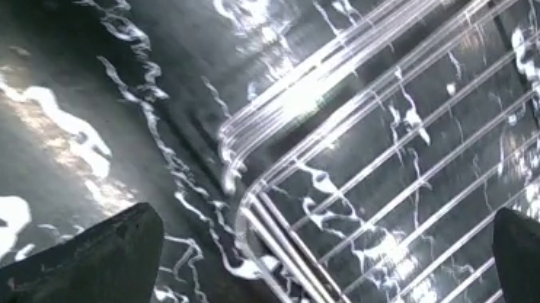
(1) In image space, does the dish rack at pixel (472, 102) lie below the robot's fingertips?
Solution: No.
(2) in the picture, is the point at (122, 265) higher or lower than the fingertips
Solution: In the picture, the point at (122, 265) appears lower than the fingertips.
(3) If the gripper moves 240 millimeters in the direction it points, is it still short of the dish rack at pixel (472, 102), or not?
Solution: No.
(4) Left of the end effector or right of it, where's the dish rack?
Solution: Confirmed: right.
